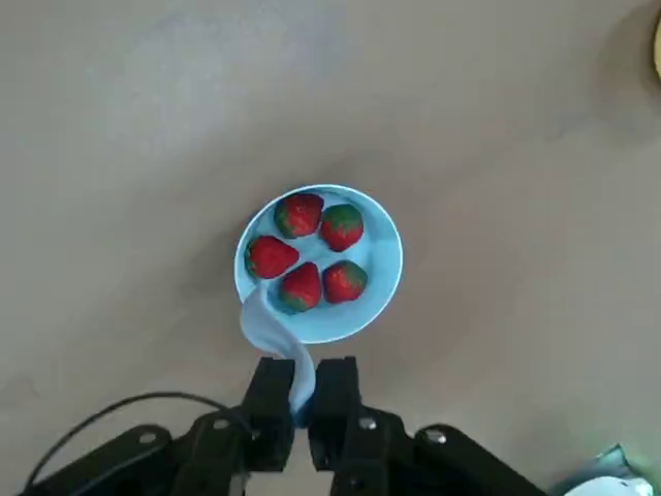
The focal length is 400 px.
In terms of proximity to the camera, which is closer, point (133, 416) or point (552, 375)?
point (133, 416)

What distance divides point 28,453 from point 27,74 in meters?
0.290

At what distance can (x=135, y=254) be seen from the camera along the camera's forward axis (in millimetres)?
293

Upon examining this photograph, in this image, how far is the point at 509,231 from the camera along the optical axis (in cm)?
36.3

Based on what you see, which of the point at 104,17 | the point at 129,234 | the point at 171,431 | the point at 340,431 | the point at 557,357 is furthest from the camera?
the point at 557,357

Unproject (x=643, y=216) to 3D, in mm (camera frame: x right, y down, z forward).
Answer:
(308, -36, 393)

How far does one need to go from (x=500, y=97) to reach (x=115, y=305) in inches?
13.51

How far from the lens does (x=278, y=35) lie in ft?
0.885

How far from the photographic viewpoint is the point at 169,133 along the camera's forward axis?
0.897ft

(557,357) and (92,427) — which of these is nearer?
(92,427)

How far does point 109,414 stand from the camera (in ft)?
1.080

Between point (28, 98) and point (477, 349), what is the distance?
415 millimetres

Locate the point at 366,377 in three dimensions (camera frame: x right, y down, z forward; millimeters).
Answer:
(31, 118, 377)

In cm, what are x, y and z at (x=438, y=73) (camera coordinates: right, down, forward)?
(8.0, -13.6, 30.3)

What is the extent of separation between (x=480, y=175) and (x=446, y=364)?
0.609ft

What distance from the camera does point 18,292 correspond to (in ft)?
0.928

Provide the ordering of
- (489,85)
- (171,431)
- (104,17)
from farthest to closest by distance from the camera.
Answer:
(171,431) > (489,85) > (104,17)

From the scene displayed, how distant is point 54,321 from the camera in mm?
295

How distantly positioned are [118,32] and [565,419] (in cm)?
56.8

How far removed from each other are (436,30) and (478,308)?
0.243 meters

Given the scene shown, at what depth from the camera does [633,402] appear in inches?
18.97

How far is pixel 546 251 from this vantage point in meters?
0.379

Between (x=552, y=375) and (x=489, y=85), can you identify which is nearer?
(x=489, y=85)
